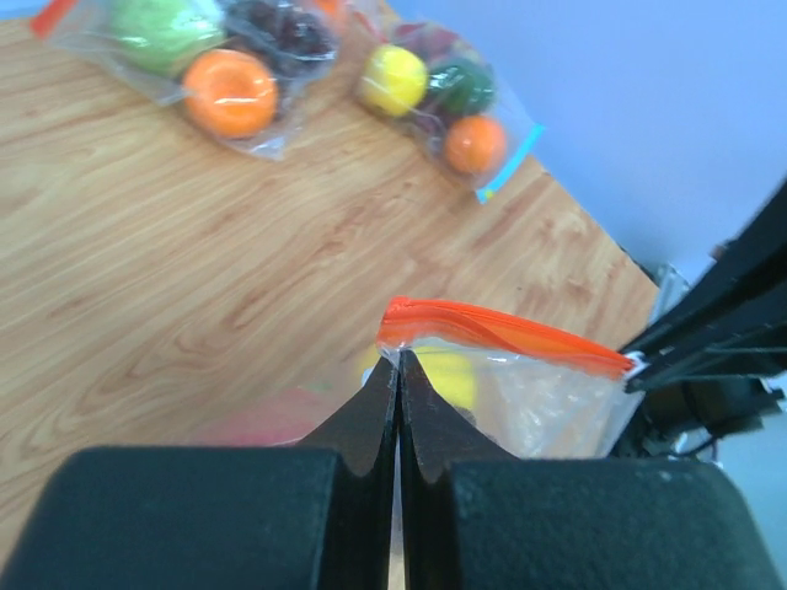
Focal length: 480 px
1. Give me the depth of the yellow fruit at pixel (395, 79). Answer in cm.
54.4 centimeters.
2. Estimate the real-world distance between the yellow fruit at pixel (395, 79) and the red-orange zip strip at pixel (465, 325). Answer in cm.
46.6 centimeters.
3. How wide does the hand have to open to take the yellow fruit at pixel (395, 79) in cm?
7.3 centimeters.
